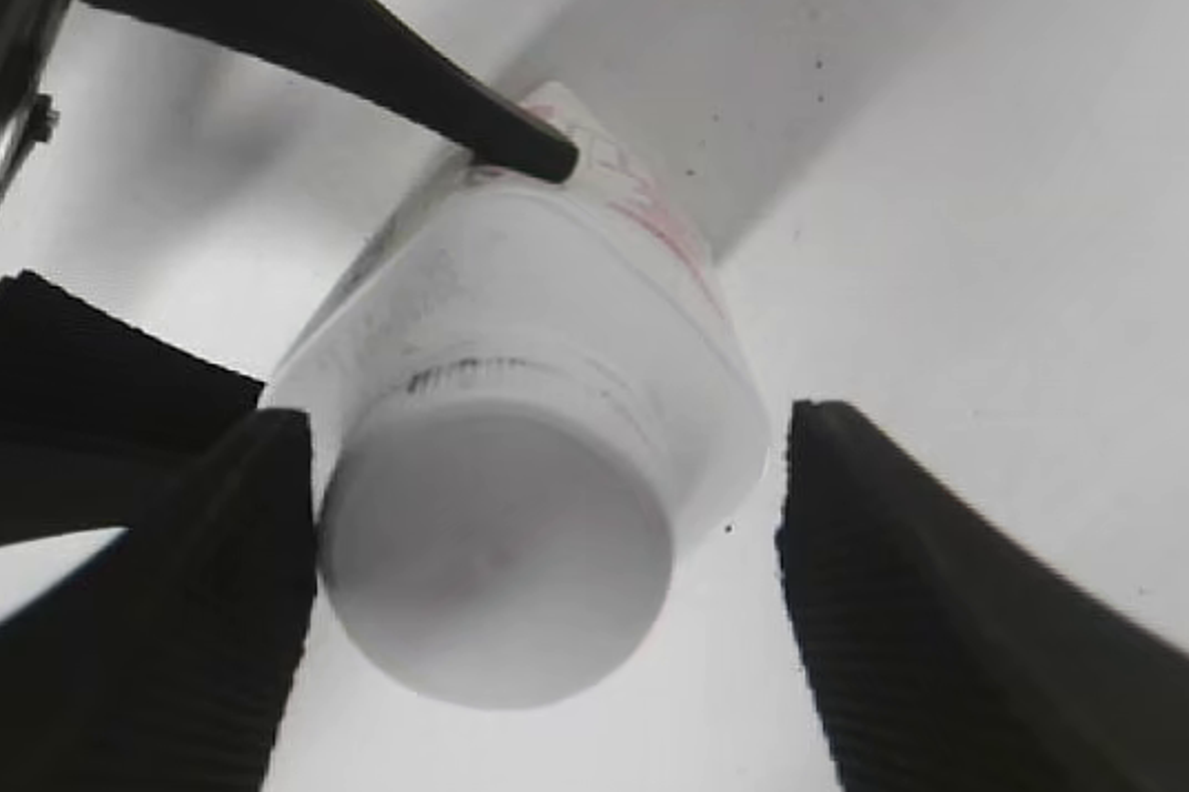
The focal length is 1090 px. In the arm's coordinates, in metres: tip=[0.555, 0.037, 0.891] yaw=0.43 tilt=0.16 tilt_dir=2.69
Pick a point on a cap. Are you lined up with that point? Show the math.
Cap: at (495, 555)
Spot straight below the gripper: (554, 489)
Error right in the image ≈ -0.005 m
Error up in the image ≈ -0.001 m
Image right, in the arm's axes = (cos(yaw), sin(yaw)) = (cos(0.43), sin(0.43)) = (0.909, 0.417)
Image up, in the arm's axes = (-sin(yaw), cos(yaw)) = (-0.417, 0.909)
Move = error right × image right + error up × image up = -0.005 × (0.909, 0.417) + (-0.001) × (-0.417, 0.909) = (-0.004, -0.003) m
New position = tip + move = (0.555, 0.037) + (-0.004, -0.003) = (0.551, 0.034) m
Length of the move = √((-0.004)² + (-0.003)²) = 0.005 m
Lined up (within 0.02 m)? 0.005 < 0.02, so yes
